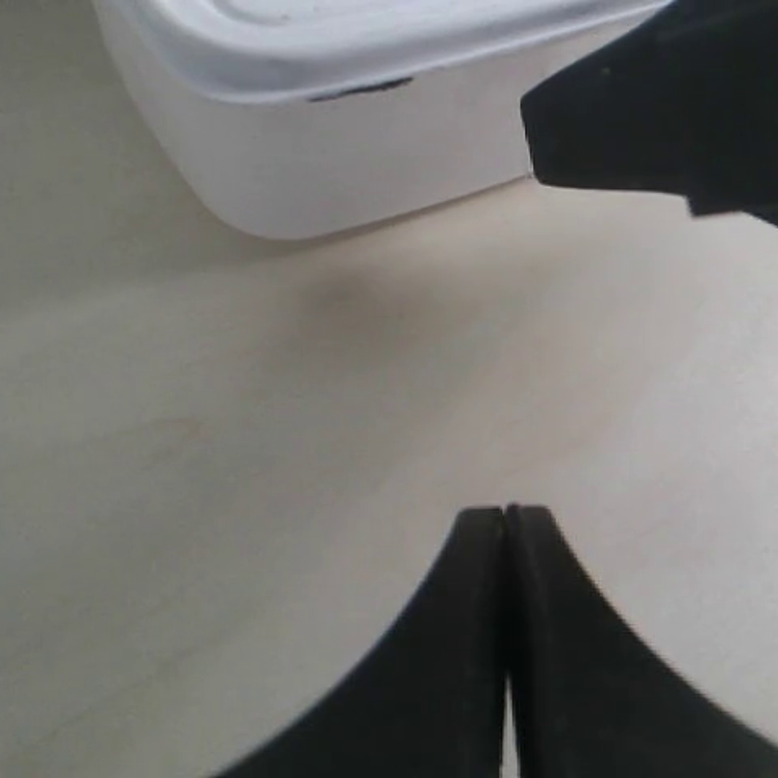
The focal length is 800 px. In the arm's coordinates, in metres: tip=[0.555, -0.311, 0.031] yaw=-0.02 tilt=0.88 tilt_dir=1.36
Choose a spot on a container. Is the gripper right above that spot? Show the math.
Container: at (339, 138)
Where the gripper would land: (444, 628)
Offset right in the image ≈ -0.033 m
Offset up in the image ≈ 0.091 m
Image right, in the arm's axes = (cos(yaw), sin(yaw)) = (cos(-0.02), sin(-0.02)) = (1.000, -0.020)
Image up, in the arm's axes = (-sin(yaw), cos(yaw)) = (0.020, 1.000)
Move = offset right × image right + offset up × image up = -0.033 × (1.000, -0.020) + 0.091 × (0.020, 1.000) = (-0.031, 0.092) m
Goal = tip + move = (0.555, -0.311) + (-0.031, 0.092) = (0.524, -0.219) m
Distance to move = √((-0.031)² + 0.092²) = 0.097 m
Lined up (within 0.02 m)? 0.097 ≥ 0.02, so no
